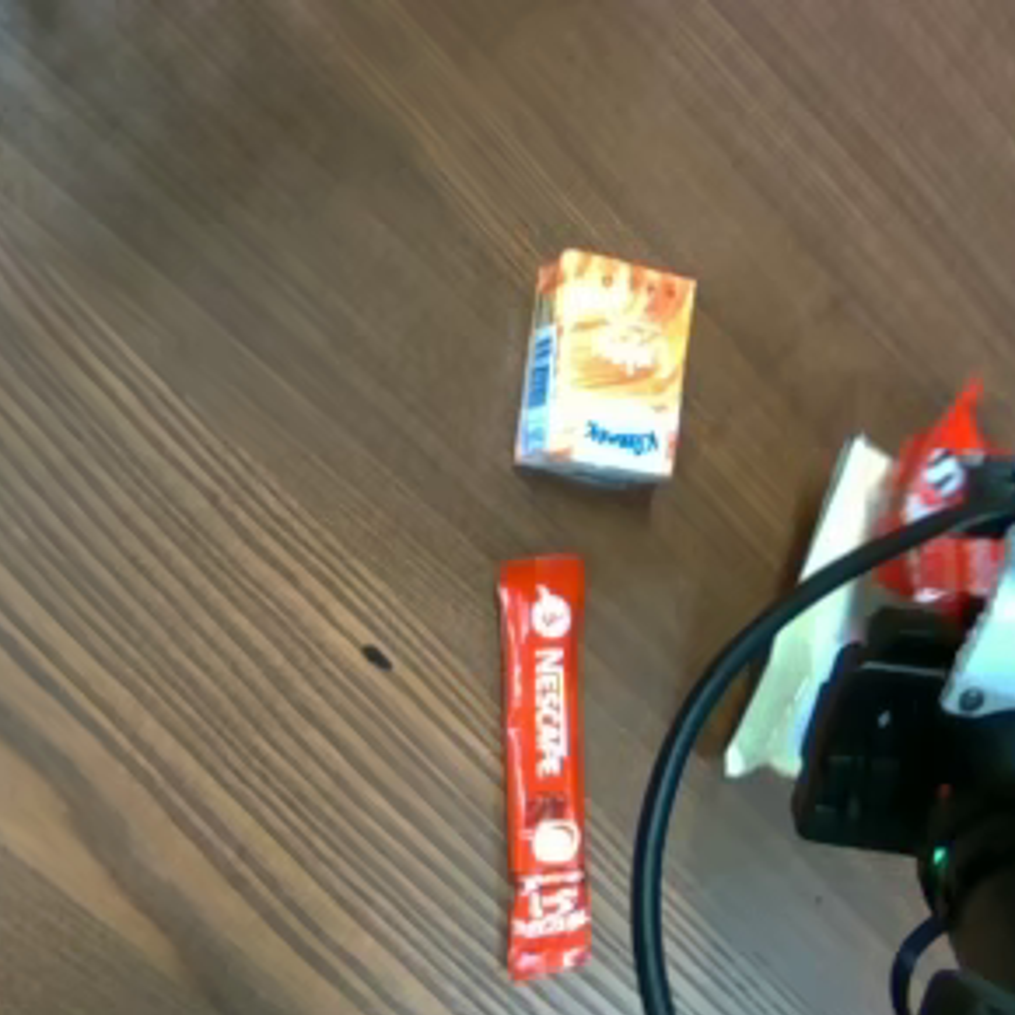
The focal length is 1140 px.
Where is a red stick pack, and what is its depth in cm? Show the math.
Location: (544, 582)
Edges: (541, 558), (547, 971)
Size in pixels = √((547 - 541)² + (971 - 558)²) = 413 px
Actual size ≈ 15.5 cm
Depth = focal length × actual size / size in pixels = 1140 × 15.5 / 413 = 42.8 cm
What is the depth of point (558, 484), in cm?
42.4
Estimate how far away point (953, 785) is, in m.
0.30
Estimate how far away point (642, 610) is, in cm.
43.7
